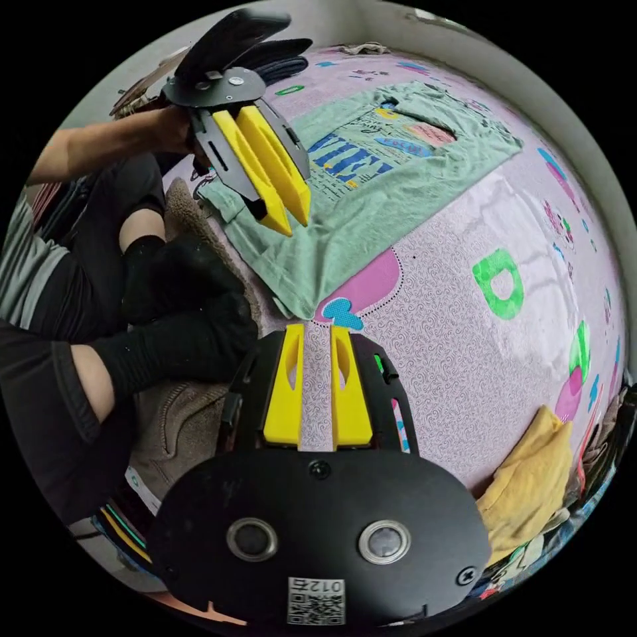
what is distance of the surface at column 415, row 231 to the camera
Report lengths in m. 0.304 m
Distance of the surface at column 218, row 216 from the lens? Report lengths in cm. 41.9 cm
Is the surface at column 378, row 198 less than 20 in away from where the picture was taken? yep
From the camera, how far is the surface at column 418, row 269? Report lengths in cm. 30.4 cm
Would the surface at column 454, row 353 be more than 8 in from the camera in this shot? yep
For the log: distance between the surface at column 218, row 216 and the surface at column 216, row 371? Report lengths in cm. 40.7 cm
